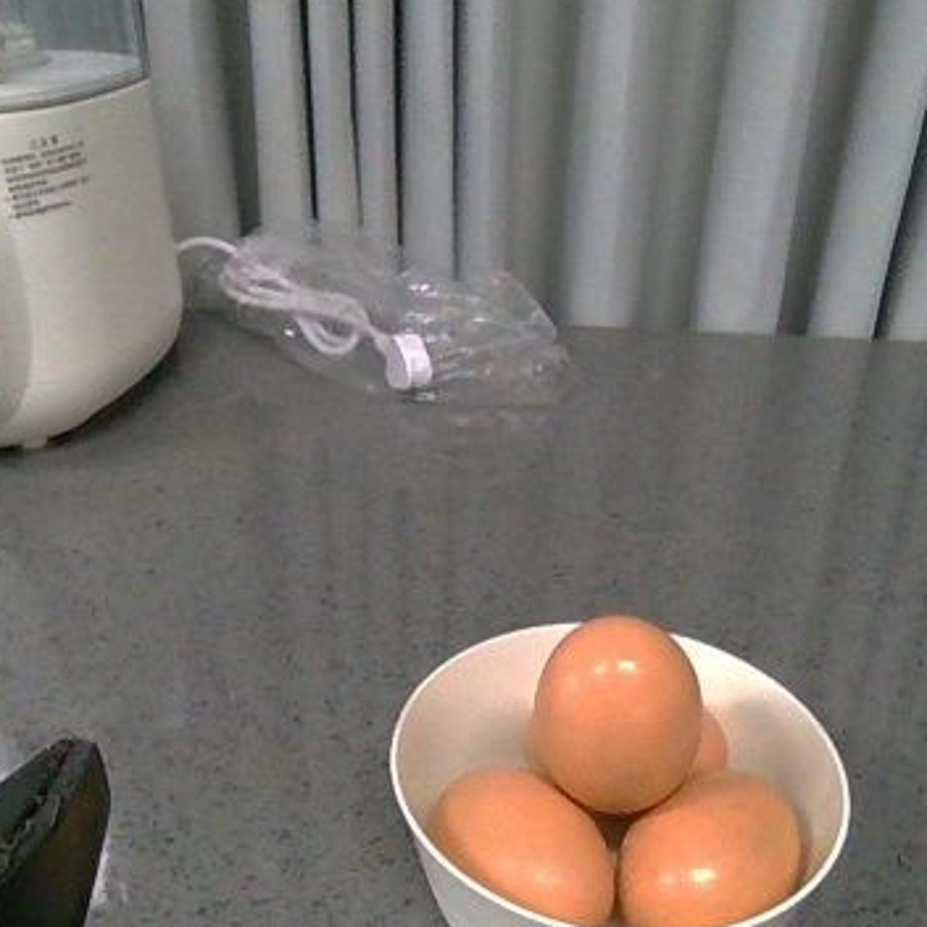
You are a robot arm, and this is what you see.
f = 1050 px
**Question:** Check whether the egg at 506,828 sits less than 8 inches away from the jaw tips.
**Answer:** yes

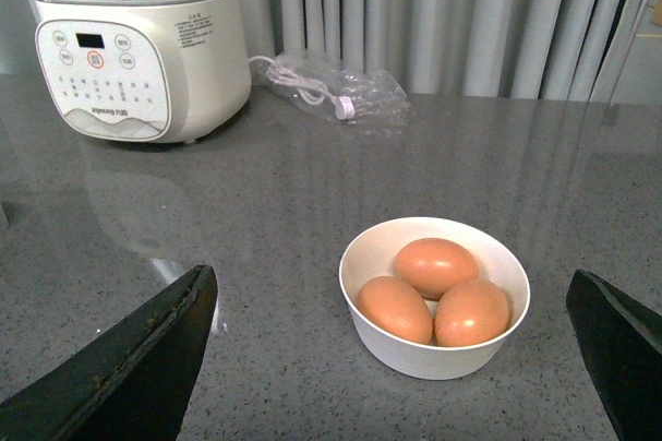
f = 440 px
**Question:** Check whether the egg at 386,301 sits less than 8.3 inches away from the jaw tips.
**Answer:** yes

